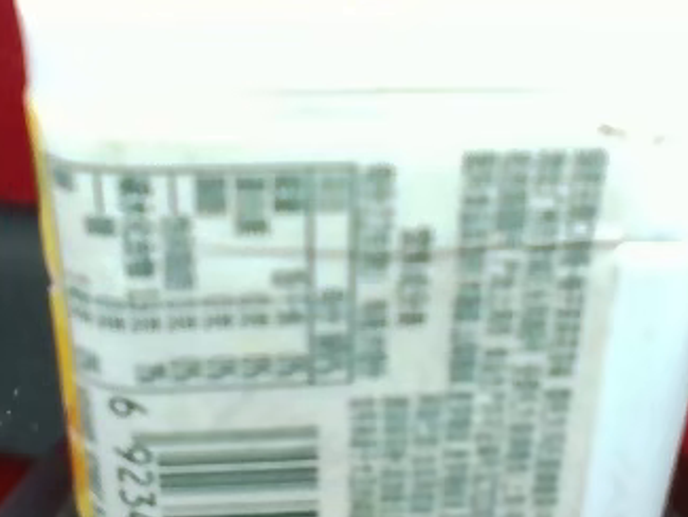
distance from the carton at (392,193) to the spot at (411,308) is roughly 0.3 in
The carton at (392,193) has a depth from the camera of 2.7 in.
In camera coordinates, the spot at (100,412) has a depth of 3.0 in.
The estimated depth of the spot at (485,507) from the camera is 3.3 in.
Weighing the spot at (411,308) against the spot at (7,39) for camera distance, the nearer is the spot at (411,308).
